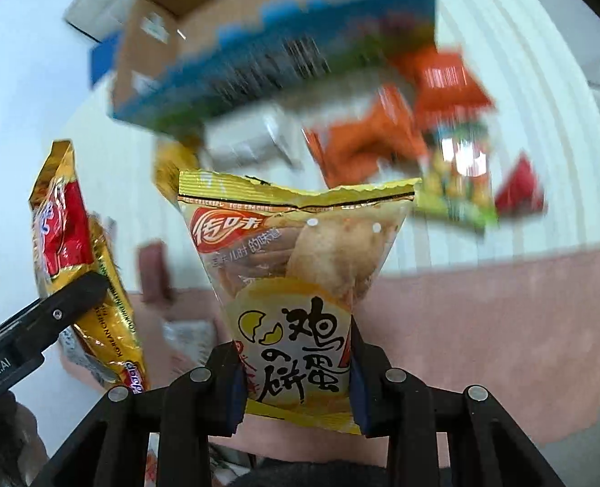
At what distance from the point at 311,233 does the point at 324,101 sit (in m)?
0.261

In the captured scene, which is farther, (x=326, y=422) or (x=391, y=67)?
(x=391, y=67)

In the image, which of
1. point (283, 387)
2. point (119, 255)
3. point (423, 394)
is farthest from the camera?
point (119, 255)

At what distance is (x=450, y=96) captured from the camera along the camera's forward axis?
20.5cm

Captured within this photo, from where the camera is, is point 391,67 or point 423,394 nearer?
point 423,394

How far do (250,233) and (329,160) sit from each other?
0.202m

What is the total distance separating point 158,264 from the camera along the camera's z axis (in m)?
0.375

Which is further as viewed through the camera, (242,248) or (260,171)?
(260,171)

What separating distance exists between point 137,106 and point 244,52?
13.9 cm

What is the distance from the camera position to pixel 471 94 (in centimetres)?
19.7

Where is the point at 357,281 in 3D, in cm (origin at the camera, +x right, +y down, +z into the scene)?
(1.6, 1.1, 7.9)

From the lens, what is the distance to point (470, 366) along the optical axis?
229mm

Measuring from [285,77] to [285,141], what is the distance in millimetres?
77

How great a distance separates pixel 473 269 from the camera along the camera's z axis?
0.231 meters

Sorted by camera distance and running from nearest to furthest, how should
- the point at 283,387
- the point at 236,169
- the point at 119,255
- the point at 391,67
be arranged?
the point at 283,387, the point at 391,67, the point at 236,169, the point at 119,255

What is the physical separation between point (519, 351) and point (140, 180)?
1.828ft

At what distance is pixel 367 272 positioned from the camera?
0.079m

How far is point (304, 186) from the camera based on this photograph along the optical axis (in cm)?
29.6

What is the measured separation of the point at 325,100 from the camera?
0.930ft

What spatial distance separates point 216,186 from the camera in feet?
0.274

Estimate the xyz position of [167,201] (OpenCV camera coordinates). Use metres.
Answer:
(-0.188, -0.060, 0.366)

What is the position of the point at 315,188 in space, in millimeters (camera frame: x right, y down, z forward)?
(16, -58, 292)

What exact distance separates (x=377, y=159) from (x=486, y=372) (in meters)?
0.250
